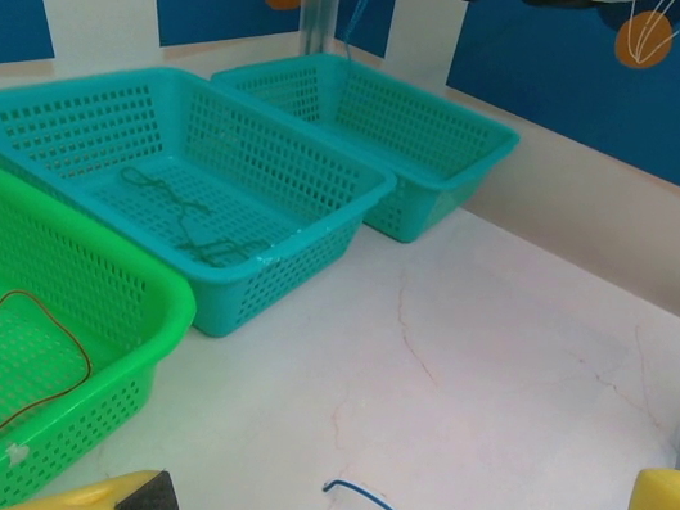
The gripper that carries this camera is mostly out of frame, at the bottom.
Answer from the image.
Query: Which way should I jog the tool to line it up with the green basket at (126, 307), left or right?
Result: left
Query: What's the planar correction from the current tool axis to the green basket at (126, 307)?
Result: left by 20.5 cm; down by 9.2 cm
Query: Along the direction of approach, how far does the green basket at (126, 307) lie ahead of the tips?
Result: 27.0 cm
